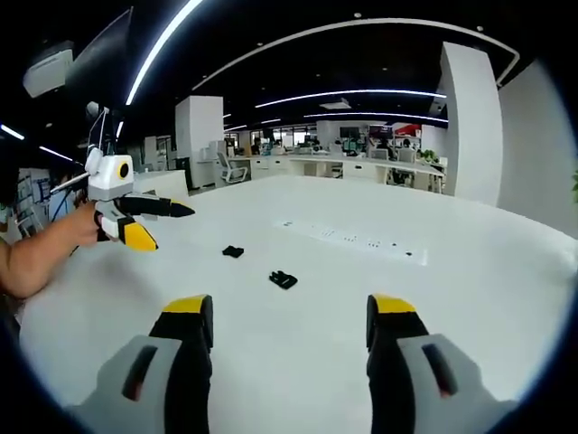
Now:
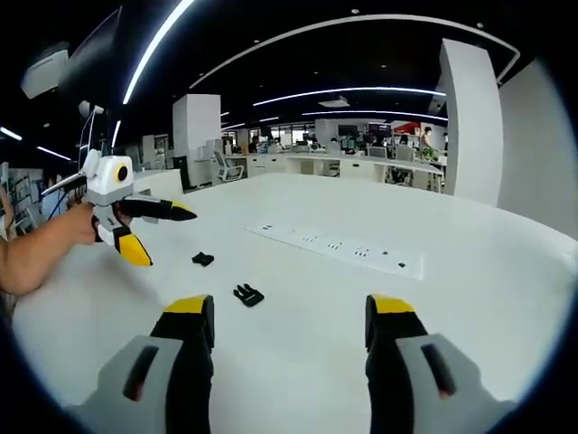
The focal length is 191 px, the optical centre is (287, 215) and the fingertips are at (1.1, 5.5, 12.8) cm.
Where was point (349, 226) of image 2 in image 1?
[359, 223]
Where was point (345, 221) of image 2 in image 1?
[355, 219]
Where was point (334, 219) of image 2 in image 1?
[345, 217]
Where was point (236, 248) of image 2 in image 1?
[257, 242]
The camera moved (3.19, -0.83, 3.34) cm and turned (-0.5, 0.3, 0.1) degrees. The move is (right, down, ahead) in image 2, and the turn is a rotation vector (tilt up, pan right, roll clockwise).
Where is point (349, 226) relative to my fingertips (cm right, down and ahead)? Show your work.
Same point in image 1: (359, 223)
Lens distortion: too large to triangulate
Depth by eye ≈ 32.8 cm
Right of the camera ≈ 11.1 cm
Down from the camera ≈ 1.9 cm
Offset = (right, down, depth) − fingertips = (11.1, 1.9, 32.8) − (1.1, 5.5, 12.8) = (10.0, -3.6, 20.0) cm
Between the fingers? no
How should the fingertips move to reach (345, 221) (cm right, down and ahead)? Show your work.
Same point in image 1: (355, 219)
Lens distortion: small
Corrected for the turn = (355, 219) rotated by (0.5, -0.3, -0.1) degrees = (354, 217)
Parallax in x = 354 − 345 = 9 px, too small to triangulate
Depth by eye ≈ 34.9 cm
Right of the camera ≈ 10.8 cm
Down from the camera ≈ 1.2 cm
Offset = (right, down, depth) − fingertips = (10.8, 1.2, 34.9) − (1.1, 5.5, 12.8) = (9.7, -4.3, 22.1) cm
Between the fingers? no
